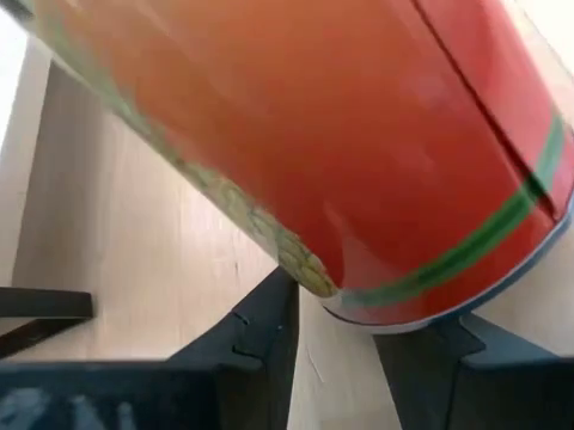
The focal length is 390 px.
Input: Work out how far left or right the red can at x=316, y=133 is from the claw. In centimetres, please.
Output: left 0.9
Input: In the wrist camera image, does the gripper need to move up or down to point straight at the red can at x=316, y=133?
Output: up
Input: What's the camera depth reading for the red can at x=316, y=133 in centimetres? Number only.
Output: 5.7
